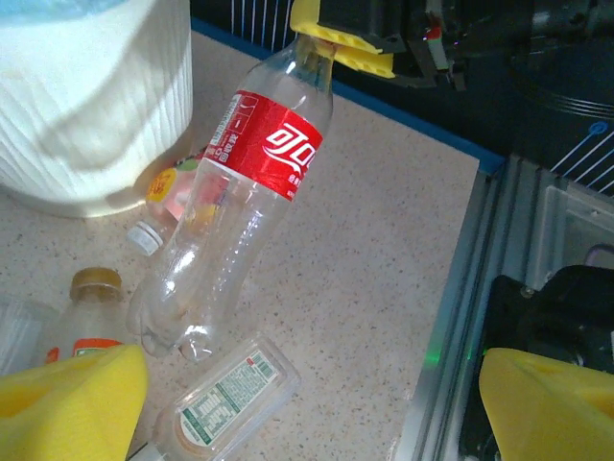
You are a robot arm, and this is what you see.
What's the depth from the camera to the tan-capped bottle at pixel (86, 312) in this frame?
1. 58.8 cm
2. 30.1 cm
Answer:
2. 30.1 cm
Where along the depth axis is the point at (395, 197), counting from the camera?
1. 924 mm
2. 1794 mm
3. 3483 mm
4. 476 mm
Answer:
4. 476 mm
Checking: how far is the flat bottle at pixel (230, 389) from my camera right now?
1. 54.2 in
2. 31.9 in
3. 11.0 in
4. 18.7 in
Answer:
3. 11.0 in
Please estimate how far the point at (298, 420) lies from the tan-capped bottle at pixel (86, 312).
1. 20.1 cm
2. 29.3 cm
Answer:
1. 20.1 cm
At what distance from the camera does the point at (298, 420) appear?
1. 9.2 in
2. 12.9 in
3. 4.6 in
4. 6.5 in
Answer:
2. 12.9 in
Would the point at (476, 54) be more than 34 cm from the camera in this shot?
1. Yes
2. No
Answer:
2. No
